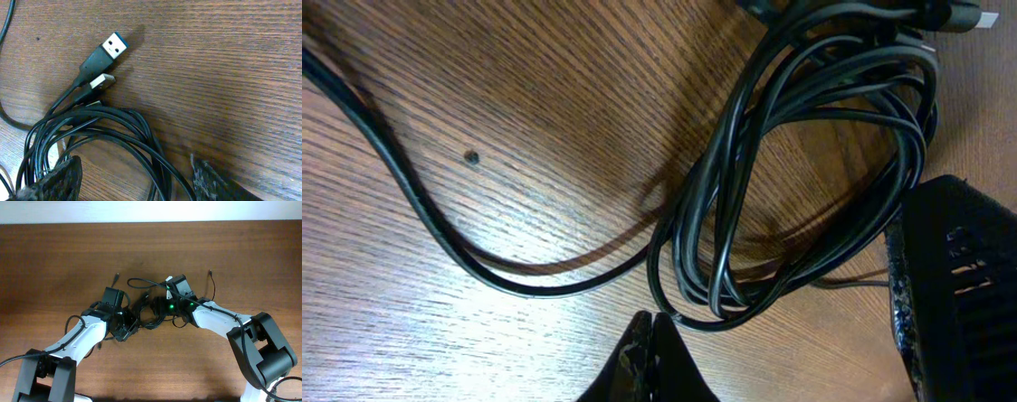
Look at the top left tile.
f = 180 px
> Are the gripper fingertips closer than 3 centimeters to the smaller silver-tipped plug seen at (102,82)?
nope
